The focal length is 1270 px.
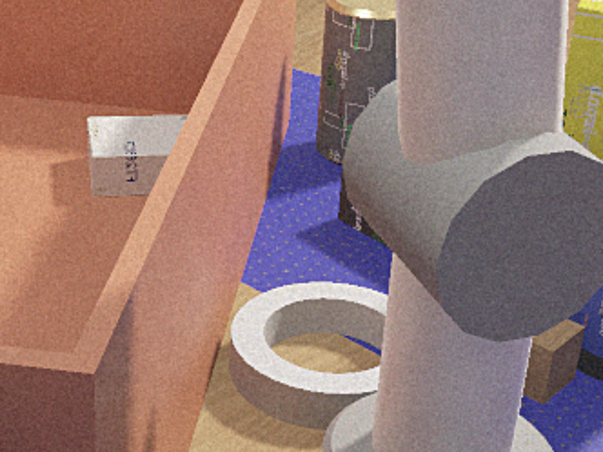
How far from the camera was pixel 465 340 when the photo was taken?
1.749ft

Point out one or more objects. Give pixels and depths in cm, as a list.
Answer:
- box (129,151): 86.9 cm

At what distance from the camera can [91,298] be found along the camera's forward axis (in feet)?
2.49

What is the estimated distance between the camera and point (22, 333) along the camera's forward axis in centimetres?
72.3

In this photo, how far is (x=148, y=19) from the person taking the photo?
3.206 ft

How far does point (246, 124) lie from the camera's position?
0.74 metres

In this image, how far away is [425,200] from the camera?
0.49 meters
